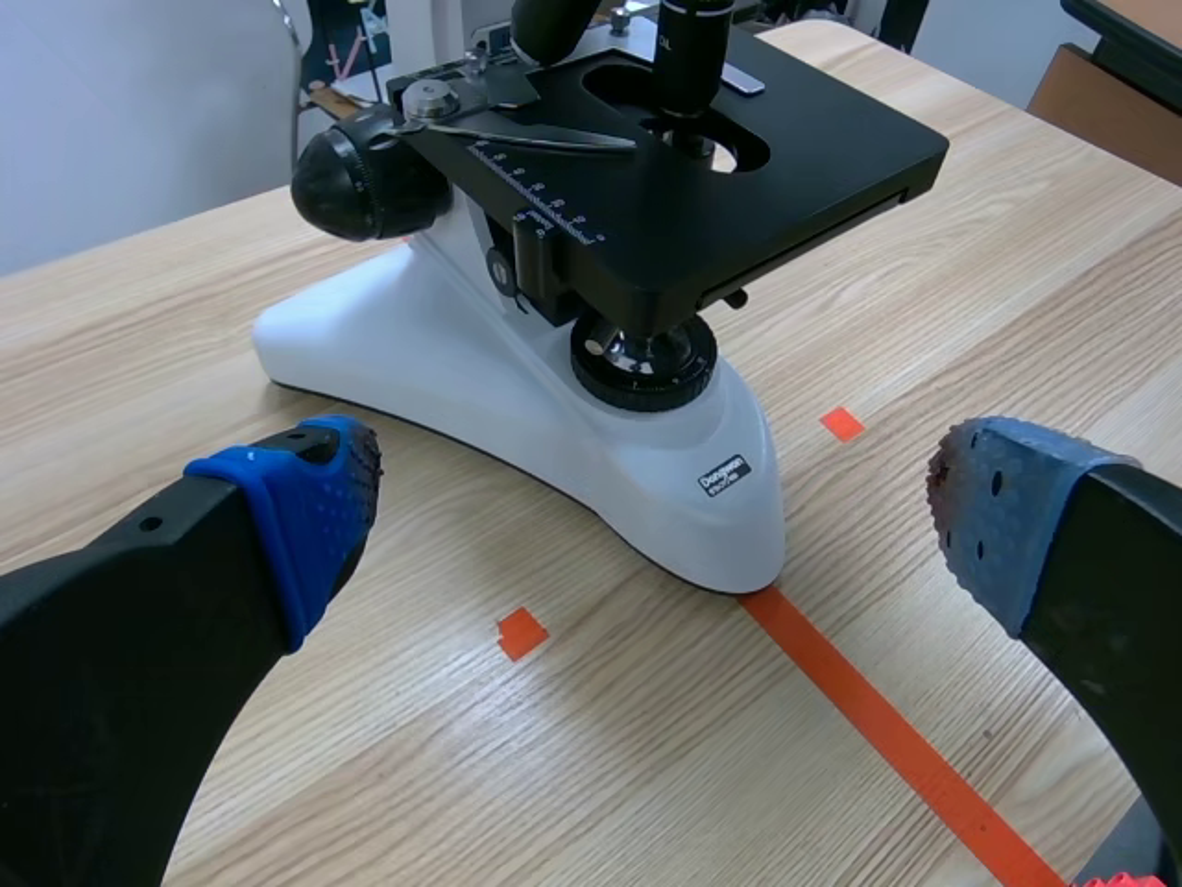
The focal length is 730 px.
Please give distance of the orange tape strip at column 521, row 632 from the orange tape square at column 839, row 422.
8.4 inches.
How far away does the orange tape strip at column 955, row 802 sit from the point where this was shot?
11.4 inches.
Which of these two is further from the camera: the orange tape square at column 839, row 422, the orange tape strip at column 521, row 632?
The orange tape square.
